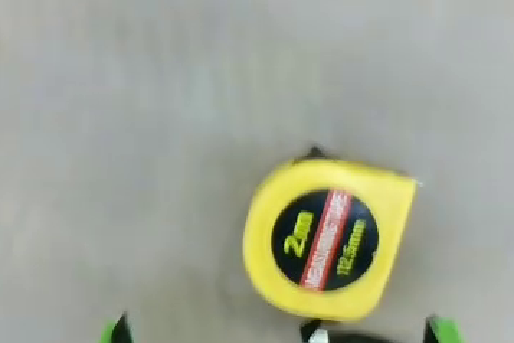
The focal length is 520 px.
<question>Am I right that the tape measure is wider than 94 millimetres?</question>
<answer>no</answer>
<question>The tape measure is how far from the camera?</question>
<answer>187 millimetres</answer>
